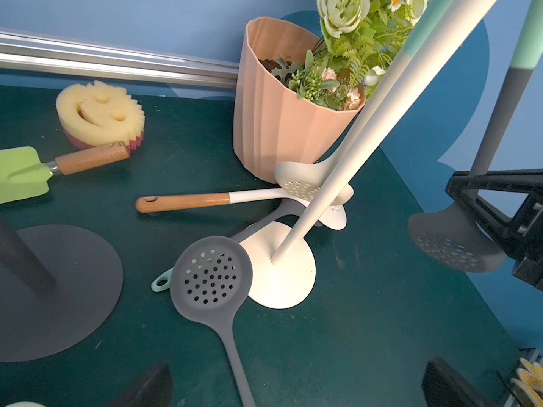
the wood-handled white skimmer @ 214,201 L/R of the gripper	left
the wood-handled white skimmer @ 214,201 forward distance from tips along the gripper's axis	276 mm
the green spatula @ 6,174 depth estimate	294 mm
lateral correction for the green spatula @ 6,174	left: 337 mm
